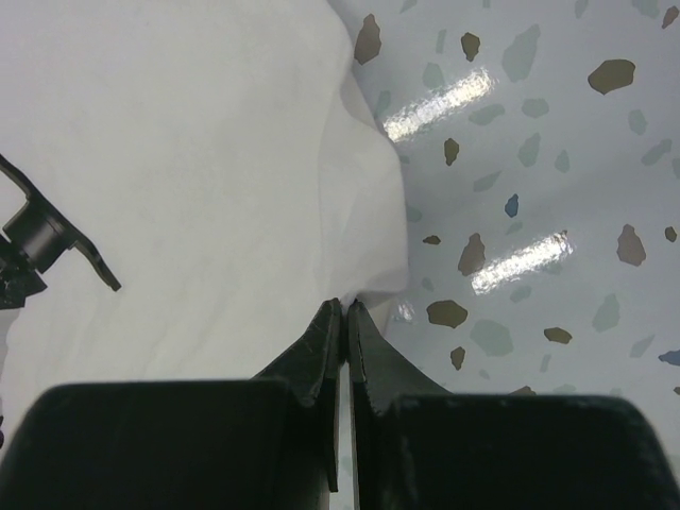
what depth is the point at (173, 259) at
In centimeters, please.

25.0 cm

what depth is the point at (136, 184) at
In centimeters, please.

24.4 cm

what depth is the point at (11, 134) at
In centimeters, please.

25.1 cm

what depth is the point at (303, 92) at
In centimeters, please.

21.5 cm

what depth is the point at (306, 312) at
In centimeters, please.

24.1 cm

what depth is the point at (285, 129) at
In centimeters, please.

22.1 cm

